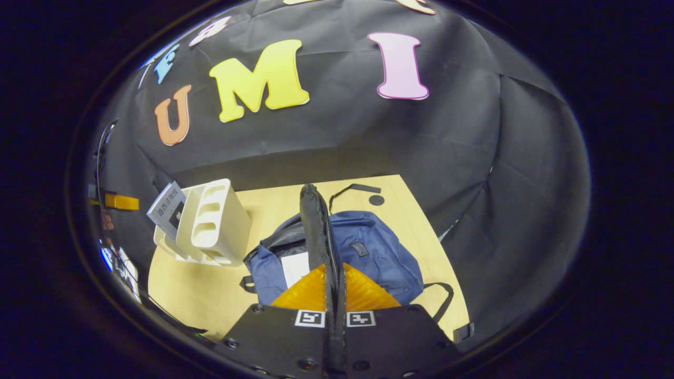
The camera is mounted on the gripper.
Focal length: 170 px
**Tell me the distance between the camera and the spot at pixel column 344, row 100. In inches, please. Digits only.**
18.2

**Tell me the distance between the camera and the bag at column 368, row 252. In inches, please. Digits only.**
16.3

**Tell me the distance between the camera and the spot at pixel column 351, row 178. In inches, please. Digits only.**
28.5

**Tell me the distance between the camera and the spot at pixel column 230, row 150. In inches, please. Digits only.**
23.5

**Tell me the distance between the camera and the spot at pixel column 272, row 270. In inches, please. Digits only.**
16.1

